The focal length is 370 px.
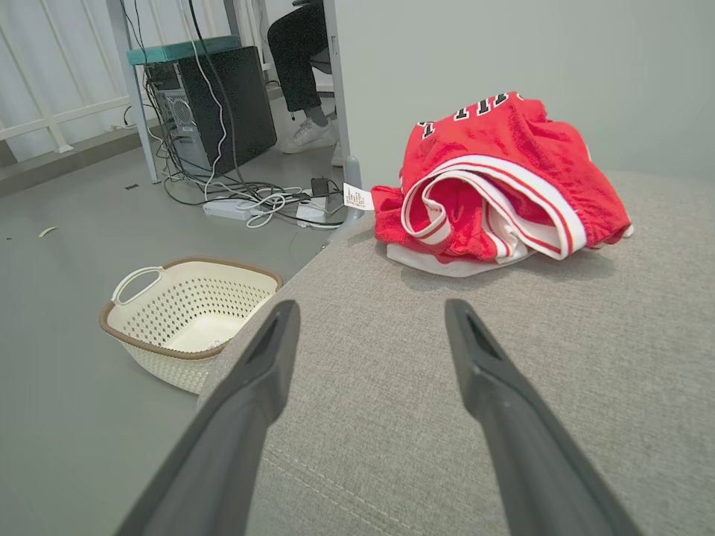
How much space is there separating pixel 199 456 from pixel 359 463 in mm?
138

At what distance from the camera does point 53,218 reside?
4.336 ft

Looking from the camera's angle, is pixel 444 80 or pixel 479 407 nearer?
pixel 479 407

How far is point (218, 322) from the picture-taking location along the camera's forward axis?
2.558 ft

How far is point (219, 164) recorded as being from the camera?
1.45m

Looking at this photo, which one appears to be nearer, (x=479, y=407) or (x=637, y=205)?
(x=479, y=407)

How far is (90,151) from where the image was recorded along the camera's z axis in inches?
69.25

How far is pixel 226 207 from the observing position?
1232mm

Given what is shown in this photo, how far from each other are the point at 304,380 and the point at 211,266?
60.0 cm

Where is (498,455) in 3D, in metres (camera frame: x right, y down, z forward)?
(0.027, 0.036, 0.069)

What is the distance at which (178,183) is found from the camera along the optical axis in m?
1.48

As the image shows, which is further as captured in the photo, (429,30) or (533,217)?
(429,30)

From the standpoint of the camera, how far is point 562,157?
24.8 centimetres

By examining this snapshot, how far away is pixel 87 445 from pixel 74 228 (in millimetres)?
938

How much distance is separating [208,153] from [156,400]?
1.03 metres

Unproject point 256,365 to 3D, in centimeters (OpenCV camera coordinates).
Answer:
(-2.2, 2.2, 8.4)

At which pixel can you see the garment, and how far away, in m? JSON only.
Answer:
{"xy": [500, 186], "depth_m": 0.256}

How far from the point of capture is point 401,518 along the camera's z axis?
0.16m
